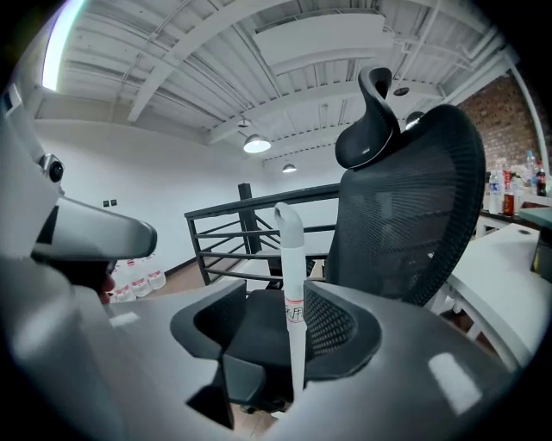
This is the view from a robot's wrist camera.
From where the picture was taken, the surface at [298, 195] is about 70.6 cm away.
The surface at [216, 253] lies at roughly 107.7 cm from the camera.
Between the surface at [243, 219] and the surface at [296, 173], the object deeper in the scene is the surface at [296, 173].
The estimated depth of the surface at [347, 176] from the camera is 42.7 cm.
